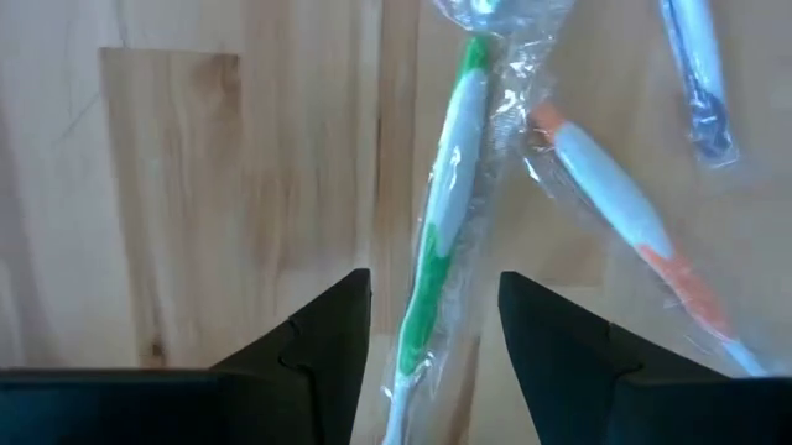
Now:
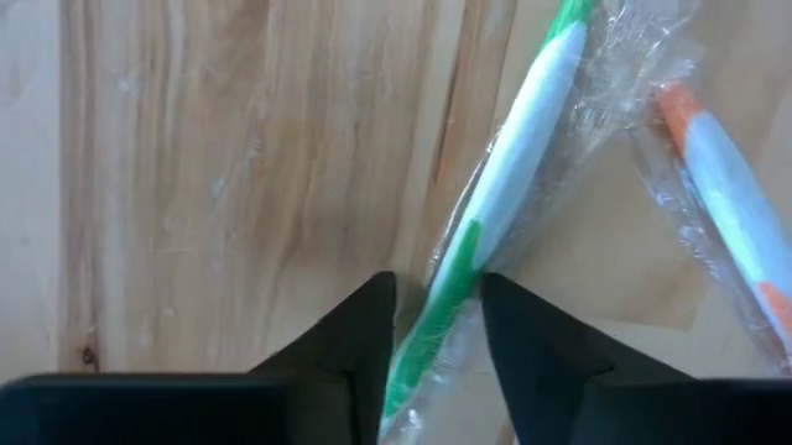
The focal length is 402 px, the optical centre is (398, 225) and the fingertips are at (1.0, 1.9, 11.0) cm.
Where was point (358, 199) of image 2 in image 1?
[324, 219]
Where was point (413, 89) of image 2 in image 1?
[351, 138]
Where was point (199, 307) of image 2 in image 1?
[225, 309]
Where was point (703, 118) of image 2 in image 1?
[568, 127]
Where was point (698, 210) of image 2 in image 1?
[582, 194]
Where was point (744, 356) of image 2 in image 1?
[645, 301]
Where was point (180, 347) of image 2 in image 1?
[216, 340]
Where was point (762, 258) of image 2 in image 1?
[635, 225]
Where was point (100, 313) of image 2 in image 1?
[160, 320]
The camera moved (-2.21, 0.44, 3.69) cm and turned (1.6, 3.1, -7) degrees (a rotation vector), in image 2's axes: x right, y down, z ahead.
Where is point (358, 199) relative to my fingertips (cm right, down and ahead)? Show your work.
Match in image 1: (324, 219)
Lens distortion: small
Corrected for the turn = (324, 219) rotated by (-1.6, -3.1, 7) degrees = (302, 220)
Shift in x = 302 − 358 = -56 px
Pixels from centre = 302 − 398 = -96 px
Depth = (focal length × move right − pixels from centre × move ahead) ÷ shift = (402 × (-2.21) − (-96) × 3.69) ÷ (-56) = (-888.42 − (-354.24)) ÷ (-56) = -534.18 ÷ (-56) = 9.5 cm
Right of the camera = (x − centre x) × depth ÷ focal length = (358 − 398) × 9.5 ÷ 402 = -0.9 cm
Down from the camera = (y − centre y) × depth ÷ focal length = (199 − 225) × 9.5 ÷ 402 = -0.6 cm
From the fingertips = (right, down, depth) − fingertips = (-0.9, -0.6, 9.5) − (1.0, 1.9, 11.0) = (-1.9, -2.5, -1.5) cm
Is that point where the fingertips would close? no
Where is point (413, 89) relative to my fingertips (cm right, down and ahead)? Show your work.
Match in image 1: (351, 138)
Lens distortion: small
Corrected for the turn = (351, 138) rotated by (-1.6, -3.1, 7) degrees = (340, 143)
Shift in x = 340 − 413 = -73 px
Pixels from centre = 340 − 398 = -58 px
Depth = (focal length × move right − pixels from centre × move ahead) ÷ shift = (402 × (-2.21) − (-58) × 3.69) ÷ (-73) = (-888.42 − (-214.02)) ÷ (-73) = -674.4 ÷ (-73) = 9.2 cm
Right of the camera = (x − centre x) × depth ÷ focal length = (413 − 398) × 9.2 ÷ 402 = 0.3 cm
Down from the camera = (y − centre y) × depth ÷ focal length = (89 − 225) × 9.2 ÷ 402 = -3.1 cm
From the fingertips = (right, down, depth) − fingertips = (0.3, -3.1, 9.2) − (1.0, 1.9, 11.0) = (-0.7, -5.0, -1.8) cm
Is that point where the fingertips would close? no
